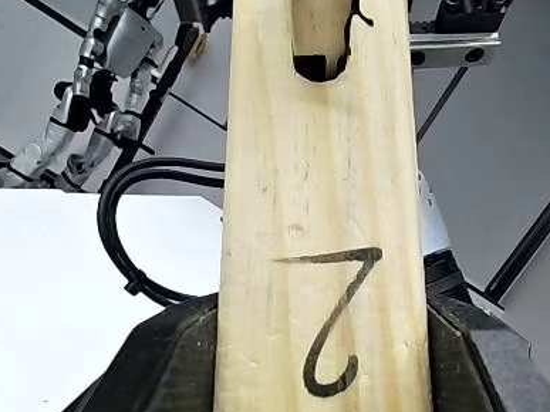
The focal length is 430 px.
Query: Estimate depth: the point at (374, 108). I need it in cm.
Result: 10.1 cm.
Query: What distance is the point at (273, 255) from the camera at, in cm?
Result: 9.0 cm.
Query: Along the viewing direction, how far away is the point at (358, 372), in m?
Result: 0.078 m.
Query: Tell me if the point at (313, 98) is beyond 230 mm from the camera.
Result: No.
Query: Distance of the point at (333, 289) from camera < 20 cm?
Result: Yes.
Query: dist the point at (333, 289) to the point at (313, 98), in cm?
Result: 4.5 cm.
